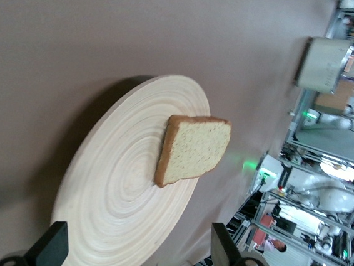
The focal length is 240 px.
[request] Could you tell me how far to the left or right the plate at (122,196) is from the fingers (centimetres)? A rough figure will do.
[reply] left 4
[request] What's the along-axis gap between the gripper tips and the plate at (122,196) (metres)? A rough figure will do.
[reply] 0.16
